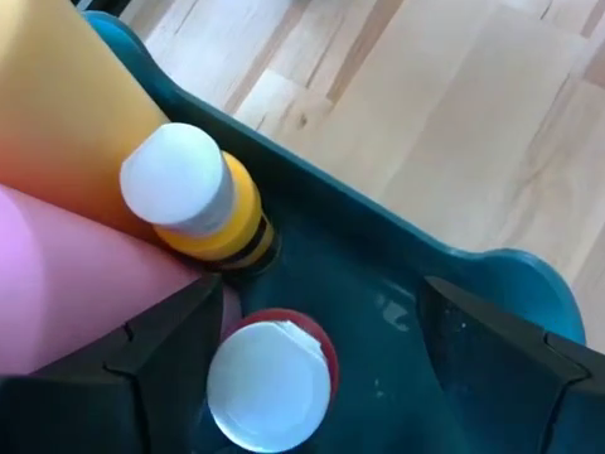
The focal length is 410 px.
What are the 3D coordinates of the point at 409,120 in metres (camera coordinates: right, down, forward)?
(0.053, -0.053, 0.206)

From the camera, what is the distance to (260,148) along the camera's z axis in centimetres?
15.7

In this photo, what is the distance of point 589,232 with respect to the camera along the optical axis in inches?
7.38

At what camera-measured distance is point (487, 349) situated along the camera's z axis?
77 mm

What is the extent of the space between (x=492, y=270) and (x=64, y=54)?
127 mm

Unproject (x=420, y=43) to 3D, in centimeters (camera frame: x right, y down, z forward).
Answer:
(6.1, -9.5, 21.4)

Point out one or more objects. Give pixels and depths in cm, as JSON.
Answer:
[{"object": "red-collared small bottle", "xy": [271, 381], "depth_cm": 8.6}]

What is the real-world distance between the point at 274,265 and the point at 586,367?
13.9 centimetres

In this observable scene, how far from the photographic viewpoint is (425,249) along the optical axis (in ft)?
0.473

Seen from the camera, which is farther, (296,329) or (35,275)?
(296,329)

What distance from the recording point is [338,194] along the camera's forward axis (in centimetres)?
14.9

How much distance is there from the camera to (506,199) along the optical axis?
19.4 cm

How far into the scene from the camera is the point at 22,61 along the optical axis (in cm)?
7.5

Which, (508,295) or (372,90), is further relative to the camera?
(372,90)

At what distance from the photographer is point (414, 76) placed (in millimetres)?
211

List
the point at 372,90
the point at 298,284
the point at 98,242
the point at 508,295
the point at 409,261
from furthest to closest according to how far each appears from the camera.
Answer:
the point at 372,90, the point at 298,284, the point at 409,261, the point at 508,295, the point at 98,242

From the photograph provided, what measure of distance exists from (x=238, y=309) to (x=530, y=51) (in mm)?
191

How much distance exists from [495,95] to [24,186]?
0.204 metres
